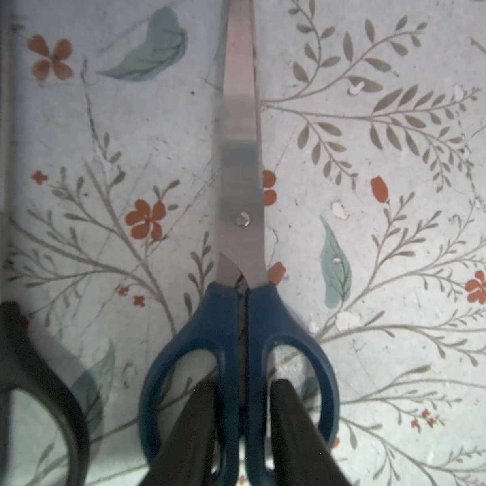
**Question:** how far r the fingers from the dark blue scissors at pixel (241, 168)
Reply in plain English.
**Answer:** The gap from the gripper tips to the dark blue scissors at pixel (241, 168) is around 7.3 cm.

